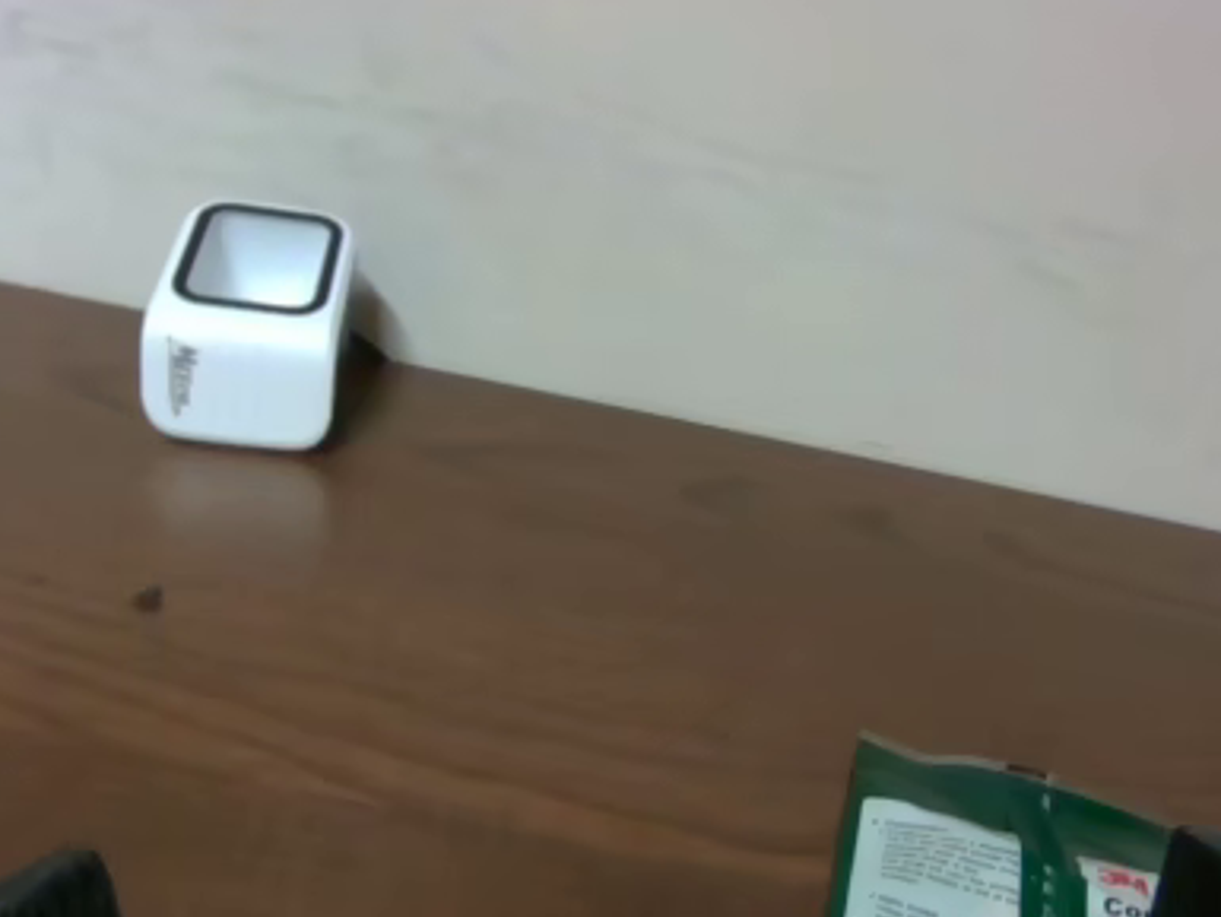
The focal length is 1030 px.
depth of the white barcode scanner at (242, 322): 47.0 cm.
the package at (984, 855) depth from viewpoint: 32.9 cm.
width of the white barcode scanner at (242, 322) in scene: 8.7 cm.
